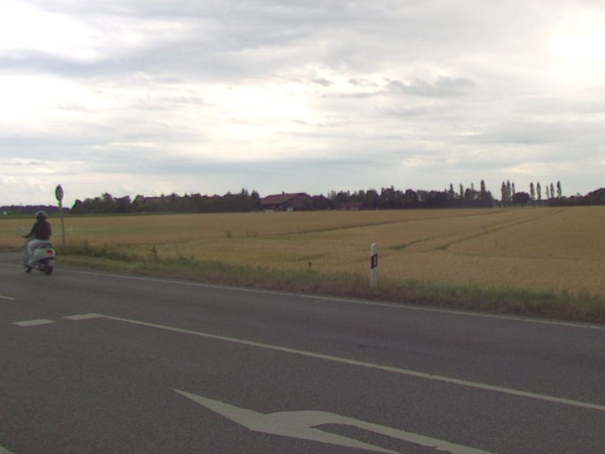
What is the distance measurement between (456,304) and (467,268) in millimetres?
8987

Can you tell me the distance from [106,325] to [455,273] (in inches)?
425

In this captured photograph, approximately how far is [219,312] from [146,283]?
6230mm

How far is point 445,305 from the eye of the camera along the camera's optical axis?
11612mm

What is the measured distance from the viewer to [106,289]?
613 inches

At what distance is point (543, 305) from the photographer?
415 inches

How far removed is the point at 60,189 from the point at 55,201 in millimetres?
525

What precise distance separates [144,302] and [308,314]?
12.0ft

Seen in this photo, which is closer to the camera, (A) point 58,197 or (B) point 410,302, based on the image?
(B) point 410,302

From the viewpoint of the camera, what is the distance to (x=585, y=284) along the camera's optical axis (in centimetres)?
1537

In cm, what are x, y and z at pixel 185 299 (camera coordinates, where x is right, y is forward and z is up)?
(-217, 1352, -132)

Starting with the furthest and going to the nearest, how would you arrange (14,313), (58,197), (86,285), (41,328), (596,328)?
(58,197)
(86,285)
(14,313)
(41,328)
(596,328)

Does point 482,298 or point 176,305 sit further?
point 176,305

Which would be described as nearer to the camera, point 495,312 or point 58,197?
point 495,312

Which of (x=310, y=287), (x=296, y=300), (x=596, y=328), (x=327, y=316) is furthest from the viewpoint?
(x=310, y=287)

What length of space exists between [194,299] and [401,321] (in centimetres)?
500

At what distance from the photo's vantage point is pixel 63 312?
38.8 ft

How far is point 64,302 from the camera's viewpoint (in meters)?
13.4

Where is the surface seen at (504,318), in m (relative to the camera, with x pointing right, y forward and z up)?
(3.01, 10.07, -1.31)

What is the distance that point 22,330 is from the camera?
10127 mm

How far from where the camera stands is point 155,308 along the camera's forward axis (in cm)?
1220

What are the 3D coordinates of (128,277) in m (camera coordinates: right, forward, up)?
(-4.67, 19.72, -1.33)

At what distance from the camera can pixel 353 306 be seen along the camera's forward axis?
11.8 meters
